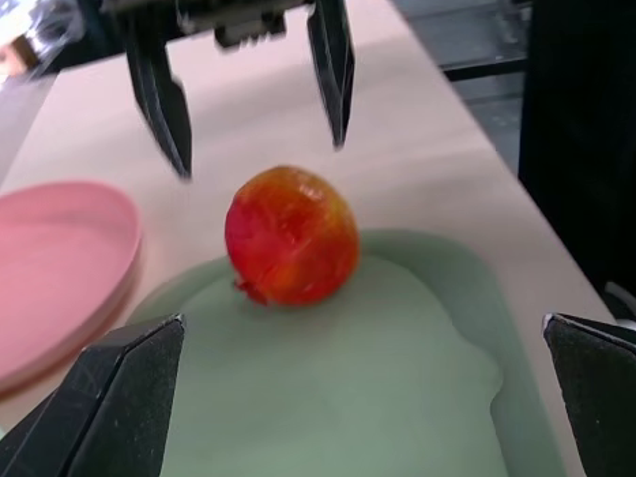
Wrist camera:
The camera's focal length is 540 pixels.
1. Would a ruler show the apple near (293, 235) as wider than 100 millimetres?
No.
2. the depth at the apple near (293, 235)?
24.6 centimetres.
